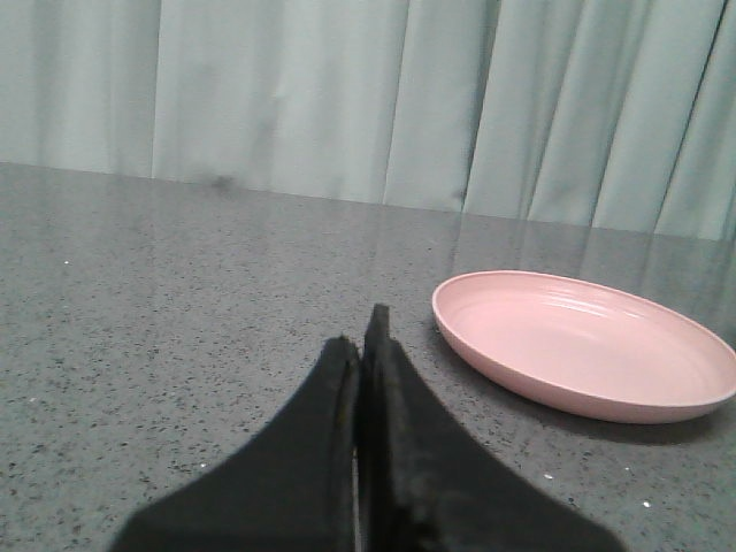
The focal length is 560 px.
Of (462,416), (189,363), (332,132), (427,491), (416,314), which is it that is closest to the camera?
(427,491)

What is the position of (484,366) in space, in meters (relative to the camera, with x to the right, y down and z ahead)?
(0.066, 0.066, 0.324)

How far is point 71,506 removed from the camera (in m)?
0.22

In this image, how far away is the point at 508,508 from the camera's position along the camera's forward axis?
0.202 ft

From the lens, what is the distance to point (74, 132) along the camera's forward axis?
0.76 meters

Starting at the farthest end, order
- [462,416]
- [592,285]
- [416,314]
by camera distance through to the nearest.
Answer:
[592,285]
[416,314]
[462,416]

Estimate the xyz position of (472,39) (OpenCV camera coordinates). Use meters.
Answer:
(0.132, -0.271, 0.729)

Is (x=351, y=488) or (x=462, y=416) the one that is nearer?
(x=351, y=488)

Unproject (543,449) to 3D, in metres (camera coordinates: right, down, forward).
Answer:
(0.088, 0.101, 0.288)

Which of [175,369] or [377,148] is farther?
[377,148]

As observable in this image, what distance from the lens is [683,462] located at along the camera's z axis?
291mm

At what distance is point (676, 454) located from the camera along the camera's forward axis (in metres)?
0.30

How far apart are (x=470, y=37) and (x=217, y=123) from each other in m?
0.35

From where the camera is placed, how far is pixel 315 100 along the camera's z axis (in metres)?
0.75

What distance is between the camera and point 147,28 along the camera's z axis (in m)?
0.71

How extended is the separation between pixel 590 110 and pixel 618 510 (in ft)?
2.06

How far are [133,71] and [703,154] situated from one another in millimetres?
774

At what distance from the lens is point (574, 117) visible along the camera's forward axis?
76.5 cm

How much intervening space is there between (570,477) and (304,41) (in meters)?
0.62

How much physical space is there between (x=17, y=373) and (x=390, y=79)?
56.2 centimetres

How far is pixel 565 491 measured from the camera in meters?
0.26

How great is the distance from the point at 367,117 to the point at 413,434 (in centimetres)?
70.3
